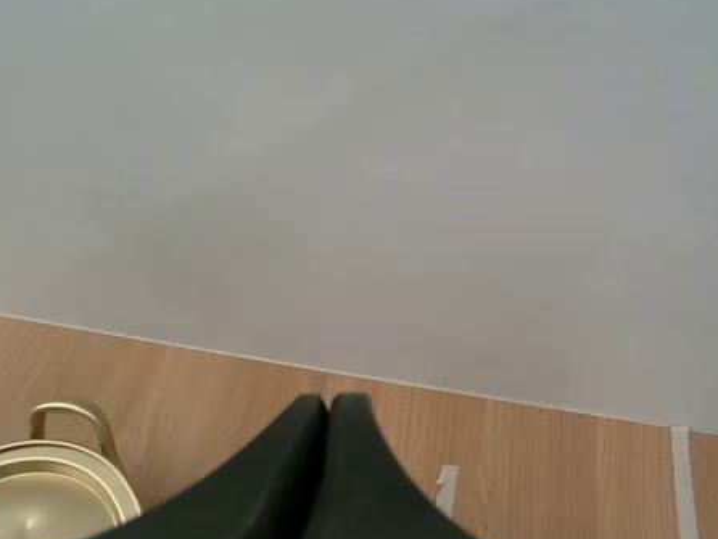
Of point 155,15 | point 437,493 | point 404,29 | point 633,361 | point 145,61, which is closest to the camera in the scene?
point 404,29

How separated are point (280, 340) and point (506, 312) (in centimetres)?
18.2

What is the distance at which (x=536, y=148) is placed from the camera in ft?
0.926

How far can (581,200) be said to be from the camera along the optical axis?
0.301m

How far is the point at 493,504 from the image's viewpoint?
1.410ft

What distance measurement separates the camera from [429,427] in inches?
18.51

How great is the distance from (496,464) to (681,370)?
0.472 feet

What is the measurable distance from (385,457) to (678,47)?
8.38 inches

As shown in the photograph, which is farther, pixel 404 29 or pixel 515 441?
pixel 515 441

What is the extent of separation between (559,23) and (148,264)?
32.1 centimetres

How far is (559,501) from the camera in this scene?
0.427 metres

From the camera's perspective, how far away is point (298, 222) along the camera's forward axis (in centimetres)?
36.8

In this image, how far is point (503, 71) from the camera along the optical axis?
255 millimetres

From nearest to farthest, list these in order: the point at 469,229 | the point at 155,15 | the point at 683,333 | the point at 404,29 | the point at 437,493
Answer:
the point at 404,29 < the point at 155,15 < the point at 469,229 < the point at 683,333 < the point at 437,493

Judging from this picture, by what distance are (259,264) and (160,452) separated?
17.5 cm

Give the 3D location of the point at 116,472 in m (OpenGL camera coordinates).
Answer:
(-0.147, -0.124, -0.392)

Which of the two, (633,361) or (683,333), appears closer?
(683,333)

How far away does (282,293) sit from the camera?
0.432 m

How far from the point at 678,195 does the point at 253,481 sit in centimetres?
26.9

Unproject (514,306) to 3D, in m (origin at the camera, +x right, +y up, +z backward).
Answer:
(0.096, -0.023, -0.381)

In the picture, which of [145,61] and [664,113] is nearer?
[664,113]

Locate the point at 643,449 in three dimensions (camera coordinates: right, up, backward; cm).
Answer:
(20.7, -13.2, -44.3)

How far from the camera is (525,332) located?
1.314 ft
